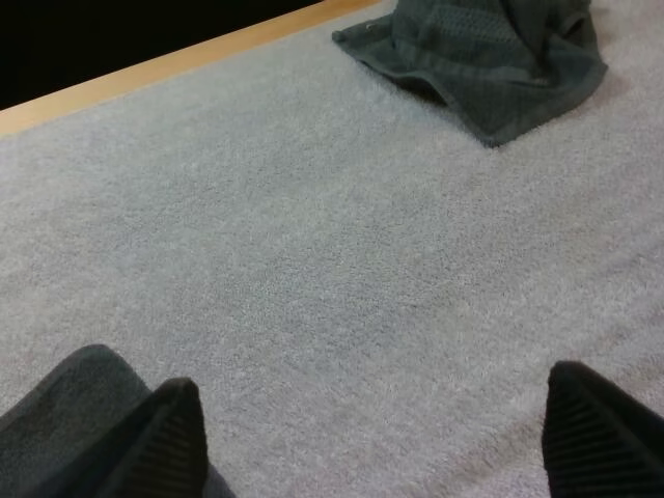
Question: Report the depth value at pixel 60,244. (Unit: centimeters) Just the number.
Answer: 48.4

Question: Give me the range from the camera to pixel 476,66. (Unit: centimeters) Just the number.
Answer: 55.4

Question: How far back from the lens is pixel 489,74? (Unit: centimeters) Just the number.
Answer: 55.0

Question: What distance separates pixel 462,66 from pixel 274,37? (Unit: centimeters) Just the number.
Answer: 23.6

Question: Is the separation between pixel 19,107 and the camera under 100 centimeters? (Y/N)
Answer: Y

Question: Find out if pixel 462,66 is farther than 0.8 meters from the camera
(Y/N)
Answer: N

